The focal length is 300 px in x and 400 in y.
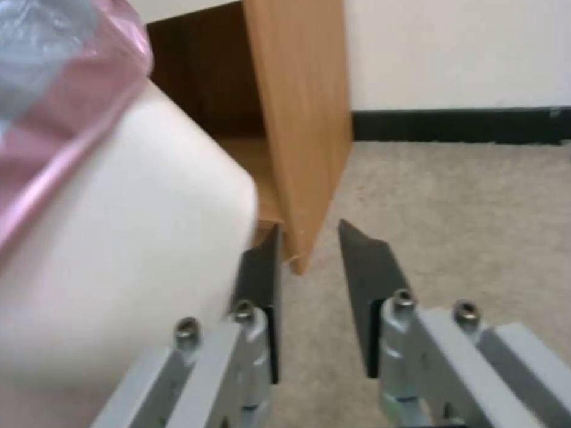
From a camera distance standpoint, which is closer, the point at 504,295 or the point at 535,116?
the point at 504,295

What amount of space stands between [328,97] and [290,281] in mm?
250

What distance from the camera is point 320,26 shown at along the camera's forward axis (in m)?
0.472

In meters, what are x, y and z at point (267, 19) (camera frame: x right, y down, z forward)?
(-0.020, -0.162, 0.330)

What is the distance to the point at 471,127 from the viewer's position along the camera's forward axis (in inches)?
24.10

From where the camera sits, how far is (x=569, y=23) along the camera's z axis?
0.486m

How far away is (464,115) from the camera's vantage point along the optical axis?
610 millimetres

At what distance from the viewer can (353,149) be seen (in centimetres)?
67.7

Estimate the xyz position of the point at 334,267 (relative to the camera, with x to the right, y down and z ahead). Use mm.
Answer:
(75, 61, 456)

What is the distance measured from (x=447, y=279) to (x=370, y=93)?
0.378m

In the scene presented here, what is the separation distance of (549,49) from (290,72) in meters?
0.476

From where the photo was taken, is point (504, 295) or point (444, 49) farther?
point (444, 49)

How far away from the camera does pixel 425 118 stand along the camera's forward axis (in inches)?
25.29

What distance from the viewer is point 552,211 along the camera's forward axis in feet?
1.480

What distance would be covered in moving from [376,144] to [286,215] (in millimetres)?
347

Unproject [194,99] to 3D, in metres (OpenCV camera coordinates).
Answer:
(-0.231, -0.221, 0.769)

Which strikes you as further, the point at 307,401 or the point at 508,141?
the point at 508,141

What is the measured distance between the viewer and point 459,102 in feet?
1.998

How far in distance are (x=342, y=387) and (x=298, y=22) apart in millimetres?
347

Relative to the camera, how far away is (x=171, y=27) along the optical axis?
68.5cm

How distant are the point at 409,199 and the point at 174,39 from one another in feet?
1.909
